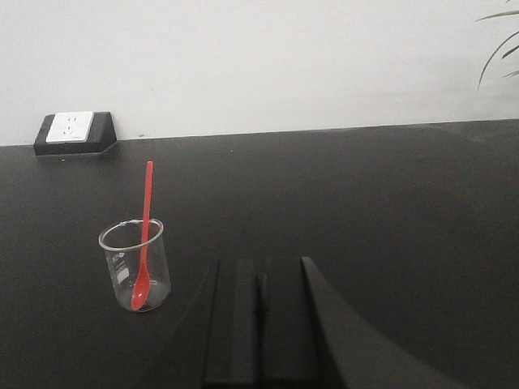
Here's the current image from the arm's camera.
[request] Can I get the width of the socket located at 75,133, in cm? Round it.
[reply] 9 cm
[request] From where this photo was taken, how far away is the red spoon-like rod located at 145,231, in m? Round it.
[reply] 0.39 m
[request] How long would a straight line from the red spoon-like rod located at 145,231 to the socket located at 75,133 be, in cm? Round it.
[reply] 56 cm
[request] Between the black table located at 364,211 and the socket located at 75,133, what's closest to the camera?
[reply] the black table
